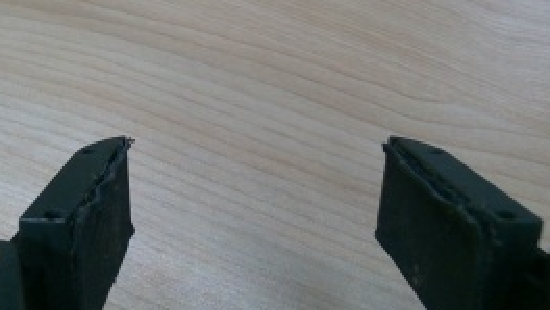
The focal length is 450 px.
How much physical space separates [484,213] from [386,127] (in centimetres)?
9.9

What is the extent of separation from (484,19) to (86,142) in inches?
6.92

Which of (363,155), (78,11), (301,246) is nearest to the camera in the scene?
(301,246)

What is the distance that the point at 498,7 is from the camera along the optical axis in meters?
0.214

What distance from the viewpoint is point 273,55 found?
18.3 cm

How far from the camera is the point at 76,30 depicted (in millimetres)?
178

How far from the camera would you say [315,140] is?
164 millimetres

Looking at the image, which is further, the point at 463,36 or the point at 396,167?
the point at 463,36

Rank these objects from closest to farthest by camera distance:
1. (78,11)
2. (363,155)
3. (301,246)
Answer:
(301,246), (363,155), (78,11)

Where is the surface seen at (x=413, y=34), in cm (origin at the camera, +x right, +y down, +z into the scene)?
(5.8, -5.2, 19.9)

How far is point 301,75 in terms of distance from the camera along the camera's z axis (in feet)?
0.587

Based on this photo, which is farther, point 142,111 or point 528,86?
point 528,86

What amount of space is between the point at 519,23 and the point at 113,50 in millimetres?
175

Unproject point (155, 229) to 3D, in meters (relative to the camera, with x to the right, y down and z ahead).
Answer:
(-0.037, 0.023, 0.139)

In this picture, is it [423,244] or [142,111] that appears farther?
[142,111]

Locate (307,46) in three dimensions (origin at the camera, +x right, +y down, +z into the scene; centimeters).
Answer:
(1.3, -4.5, 18.8)

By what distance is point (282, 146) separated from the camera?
16.1 centimetres

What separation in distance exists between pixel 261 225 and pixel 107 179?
0.231ft

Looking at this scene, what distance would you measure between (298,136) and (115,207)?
0.292 ft

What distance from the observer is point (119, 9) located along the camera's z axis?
18.7 centimetres

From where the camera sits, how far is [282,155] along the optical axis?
0.159m

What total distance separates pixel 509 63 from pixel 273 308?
5.56 inches

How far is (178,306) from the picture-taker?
12.8cm
